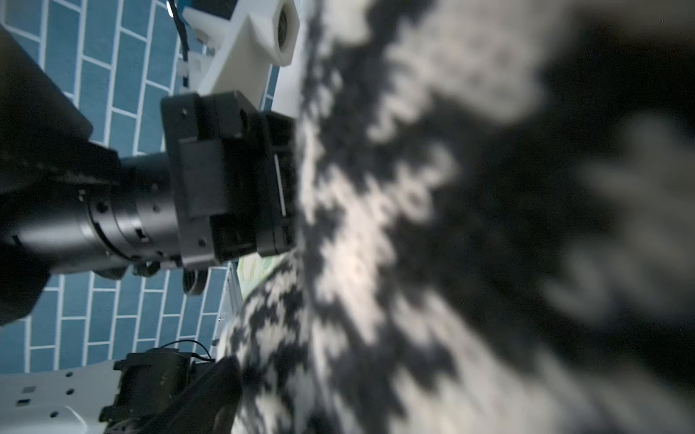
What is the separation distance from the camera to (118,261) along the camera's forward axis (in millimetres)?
134

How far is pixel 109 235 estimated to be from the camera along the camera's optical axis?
0.124 meters

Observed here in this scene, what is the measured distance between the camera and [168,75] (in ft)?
1.534

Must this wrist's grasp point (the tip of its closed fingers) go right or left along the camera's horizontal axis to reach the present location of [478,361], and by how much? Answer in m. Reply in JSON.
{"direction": "right", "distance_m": 0.023}

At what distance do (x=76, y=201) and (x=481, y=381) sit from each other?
0.593ft

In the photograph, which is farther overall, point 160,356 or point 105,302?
point 105,302

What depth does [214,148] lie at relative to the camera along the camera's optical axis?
101 millimetres

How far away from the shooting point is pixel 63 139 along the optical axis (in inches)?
3.86

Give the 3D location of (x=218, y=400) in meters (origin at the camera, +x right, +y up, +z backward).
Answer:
(-0.044, -0.056, -0.082)

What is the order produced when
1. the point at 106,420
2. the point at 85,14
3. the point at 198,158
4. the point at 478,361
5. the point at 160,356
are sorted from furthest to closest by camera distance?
the point at 85,14
the point at 160,356
the point at 106,420
the point at 198,158
the point at 478,361

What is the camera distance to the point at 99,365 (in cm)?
30.5

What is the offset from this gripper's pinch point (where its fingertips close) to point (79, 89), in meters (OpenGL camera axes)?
(-0.479, 0.271, -0.336)

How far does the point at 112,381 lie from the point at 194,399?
0.361 m

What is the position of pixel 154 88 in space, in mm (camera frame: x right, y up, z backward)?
(-375, 242, -469)

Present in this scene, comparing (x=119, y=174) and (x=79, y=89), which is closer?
(x=119, y=174)

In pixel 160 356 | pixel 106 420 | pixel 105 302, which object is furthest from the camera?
pixel 105 302

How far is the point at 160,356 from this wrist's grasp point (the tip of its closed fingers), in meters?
0.365

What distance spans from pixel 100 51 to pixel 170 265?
525 millimetres

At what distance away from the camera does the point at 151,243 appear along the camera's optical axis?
0.126 metres

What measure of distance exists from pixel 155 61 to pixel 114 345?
2.036 ft

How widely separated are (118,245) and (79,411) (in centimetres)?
30.6

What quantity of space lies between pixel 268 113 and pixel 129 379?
38.2cm

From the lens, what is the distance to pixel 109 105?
455mm

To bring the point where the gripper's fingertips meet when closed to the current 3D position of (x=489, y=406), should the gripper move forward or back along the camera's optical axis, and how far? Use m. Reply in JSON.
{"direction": "back", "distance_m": 0.052}

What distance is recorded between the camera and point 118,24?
41.8 cm

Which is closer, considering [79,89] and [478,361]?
[478,361]

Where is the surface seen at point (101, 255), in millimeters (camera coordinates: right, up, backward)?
(-134, -16, -131)
